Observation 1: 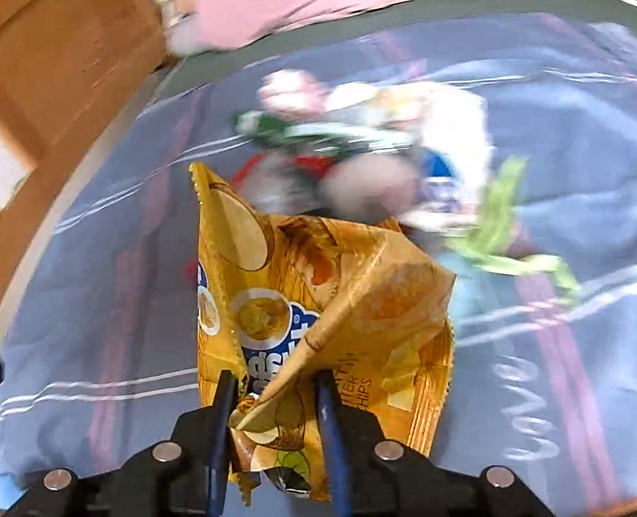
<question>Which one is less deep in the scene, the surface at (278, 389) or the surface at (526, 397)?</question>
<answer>the surface at (278, 389)</answer>
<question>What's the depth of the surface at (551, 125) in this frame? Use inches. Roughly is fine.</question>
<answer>approx. 12 in</answer>
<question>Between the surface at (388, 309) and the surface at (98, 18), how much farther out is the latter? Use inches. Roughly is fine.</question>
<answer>approx. 19 in</answer>
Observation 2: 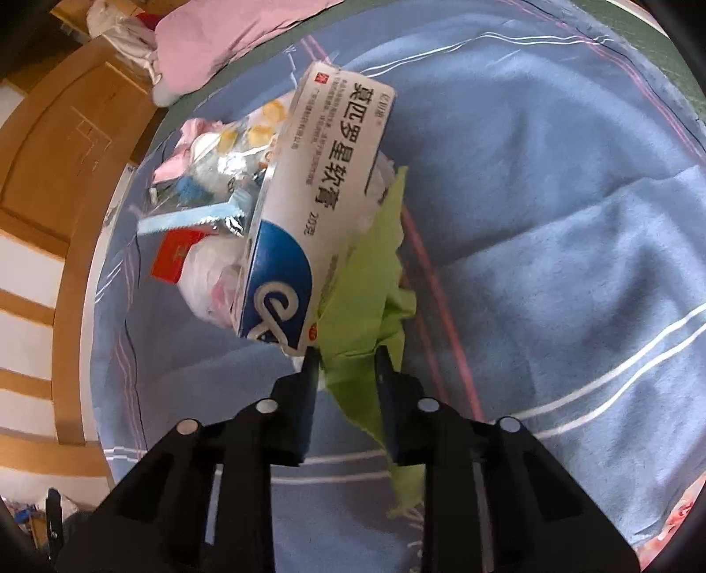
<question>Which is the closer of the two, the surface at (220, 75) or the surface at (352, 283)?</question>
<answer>the surface at (352, 283)</answer>
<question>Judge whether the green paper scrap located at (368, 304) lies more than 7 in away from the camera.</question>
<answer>no</answer>
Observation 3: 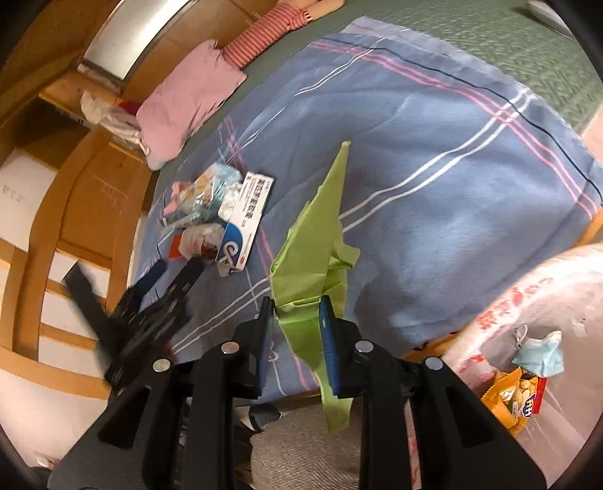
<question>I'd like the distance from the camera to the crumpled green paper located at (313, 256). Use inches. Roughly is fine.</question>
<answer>approx. 4 in</answer>
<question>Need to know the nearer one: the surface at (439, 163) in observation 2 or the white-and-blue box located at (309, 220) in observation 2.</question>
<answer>the white-and-blue box located at (309, 220) in observation 2</answer>
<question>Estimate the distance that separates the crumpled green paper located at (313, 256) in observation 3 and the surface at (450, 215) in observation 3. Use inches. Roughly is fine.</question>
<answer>approx. 6 in</answer>
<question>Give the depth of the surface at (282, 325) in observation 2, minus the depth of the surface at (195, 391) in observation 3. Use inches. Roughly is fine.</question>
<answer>2 in</answer>
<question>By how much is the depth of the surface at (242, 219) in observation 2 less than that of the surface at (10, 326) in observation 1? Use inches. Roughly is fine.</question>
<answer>10 in</answer>
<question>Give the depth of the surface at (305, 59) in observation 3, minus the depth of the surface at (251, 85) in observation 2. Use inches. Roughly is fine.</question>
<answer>5 in</answer>
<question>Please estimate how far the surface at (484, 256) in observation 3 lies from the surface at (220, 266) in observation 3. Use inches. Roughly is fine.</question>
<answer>approx. 12 in</answer>
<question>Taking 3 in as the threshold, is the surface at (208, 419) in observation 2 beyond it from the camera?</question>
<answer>yes</answer>
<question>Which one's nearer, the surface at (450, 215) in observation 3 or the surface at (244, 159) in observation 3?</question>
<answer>the surface at (450, 215) in observation 3</answer>
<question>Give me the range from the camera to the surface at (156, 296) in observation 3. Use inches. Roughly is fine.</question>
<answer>approx. 19 in</answer>
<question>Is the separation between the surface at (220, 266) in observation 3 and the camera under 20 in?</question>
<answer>yes</answer>
